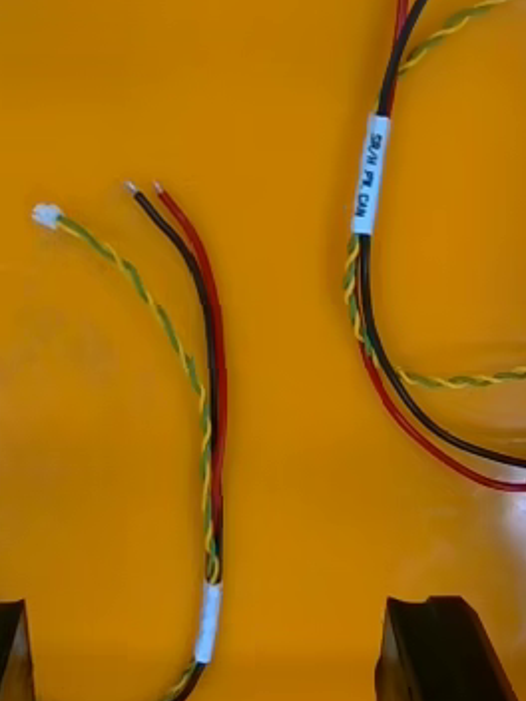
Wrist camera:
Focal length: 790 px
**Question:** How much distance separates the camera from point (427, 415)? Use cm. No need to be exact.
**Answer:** Depth: 19cm.

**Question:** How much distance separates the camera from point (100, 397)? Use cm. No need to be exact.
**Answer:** Depth: 18cm.

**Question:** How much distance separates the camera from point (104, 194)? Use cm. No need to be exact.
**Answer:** Depth: 16cm.

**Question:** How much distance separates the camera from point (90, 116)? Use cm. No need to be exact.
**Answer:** Depth: 15cm.

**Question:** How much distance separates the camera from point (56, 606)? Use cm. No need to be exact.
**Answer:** Depth: 21cm.

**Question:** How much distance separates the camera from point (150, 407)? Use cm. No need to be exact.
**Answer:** Depth: 18cm.

